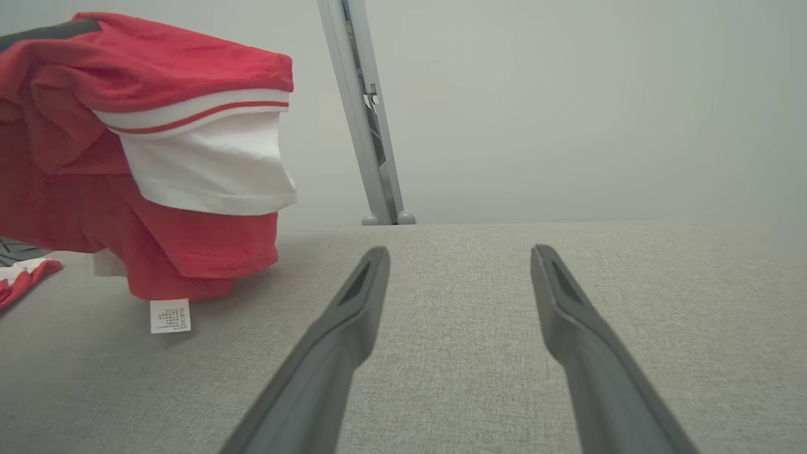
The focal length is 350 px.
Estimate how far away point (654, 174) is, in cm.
64.1
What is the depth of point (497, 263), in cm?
33.6
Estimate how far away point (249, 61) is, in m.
0.251
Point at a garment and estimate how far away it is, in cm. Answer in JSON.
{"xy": [177, 62], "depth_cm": 22.6}
